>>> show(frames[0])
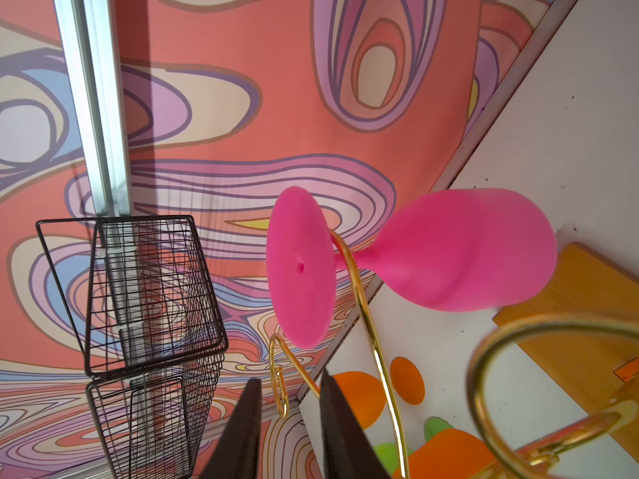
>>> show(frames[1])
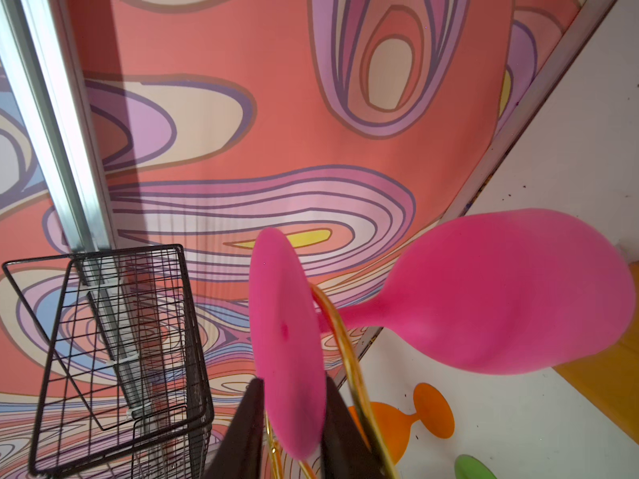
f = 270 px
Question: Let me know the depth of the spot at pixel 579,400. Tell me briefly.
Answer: Close to 31.5 centimeters.

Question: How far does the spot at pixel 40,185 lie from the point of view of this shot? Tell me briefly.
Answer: 20.1 centimeters from the camera.

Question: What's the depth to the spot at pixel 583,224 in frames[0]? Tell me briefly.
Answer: About 32.0 centimeters.

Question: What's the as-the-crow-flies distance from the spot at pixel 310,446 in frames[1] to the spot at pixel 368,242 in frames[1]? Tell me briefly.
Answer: My estimate is 36.5 centimeters.

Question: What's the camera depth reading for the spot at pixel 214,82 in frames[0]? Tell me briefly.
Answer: Roughly 24.6 centimeters from the viewpoint.

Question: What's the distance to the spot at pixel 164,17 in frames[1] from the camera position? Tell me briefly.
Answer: Around 17.3 centimeters.

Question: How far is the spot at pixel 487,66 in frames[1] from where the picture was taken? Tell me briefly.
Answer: 31.0 centimeters or so.

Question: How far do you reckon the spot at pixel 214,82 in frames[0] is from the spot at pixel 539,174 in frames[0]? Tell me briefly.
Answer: I get 37.6 centimeters.

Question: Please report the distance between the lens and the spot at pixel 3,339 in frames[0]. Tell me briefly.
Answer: Depth: 32.2 centimeters.

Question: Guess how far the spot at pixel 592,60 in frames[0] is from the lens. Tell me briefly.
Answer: Looks like 31.1 centimeters.

